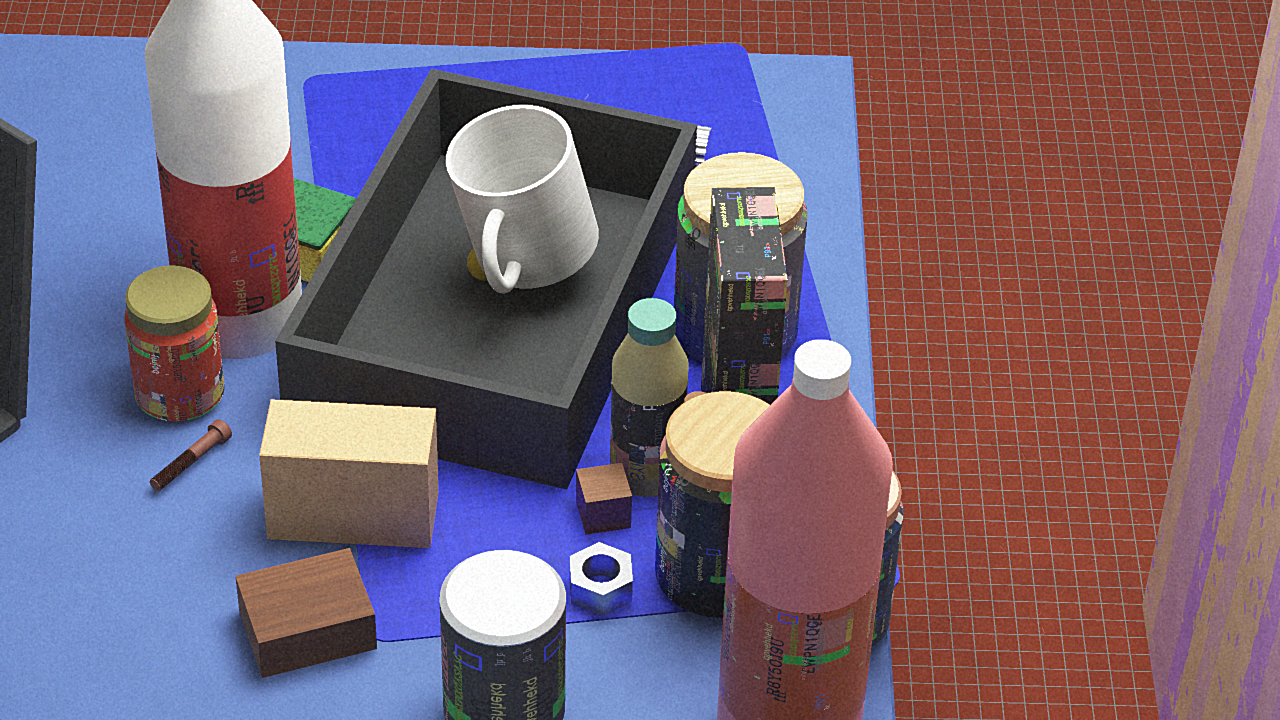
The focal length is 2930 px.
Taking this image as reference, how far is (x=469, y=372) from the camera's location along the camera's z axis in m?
1.993

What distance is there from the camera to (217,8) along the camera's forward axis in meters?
1.829

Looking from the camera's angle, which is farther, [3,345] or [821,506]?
[3,345]

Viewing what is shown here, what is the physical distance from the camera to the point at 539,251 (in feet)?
6.513

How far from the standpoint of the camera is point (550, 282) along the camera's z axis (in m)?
2.008

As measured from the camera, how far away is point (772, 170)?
6.415ft

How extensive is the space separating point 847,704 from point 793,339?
14.31 inches

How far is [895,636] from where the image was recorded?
2683 millimetres

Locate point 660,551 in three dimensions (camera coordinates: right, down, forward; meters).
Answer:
(0.013, 0.120, 1.833)

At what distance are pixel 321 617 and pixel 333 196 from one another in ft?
1.259

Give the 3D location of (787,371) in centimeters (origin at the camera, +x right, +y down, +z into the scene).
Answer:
(10.1, 0.8, 200.5)

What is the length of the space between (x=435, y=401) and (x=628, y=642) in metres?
0.208

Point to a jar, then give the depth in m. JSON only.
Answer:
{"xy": [173, 343], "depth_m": 1.903}

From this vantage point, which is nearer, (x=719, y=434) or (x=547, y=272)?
(x=719, y=434)

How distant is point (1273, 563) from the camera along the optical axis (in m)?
2.183

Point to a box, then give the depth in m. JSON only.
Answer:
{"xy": [744, 294], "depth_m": 1.809}

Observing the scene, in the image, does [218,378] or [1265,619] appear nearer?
[218,378]

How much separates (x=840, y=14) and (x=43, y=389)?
157.1 centimetres

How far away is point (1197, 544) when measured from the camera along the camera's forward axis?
8.098 ft
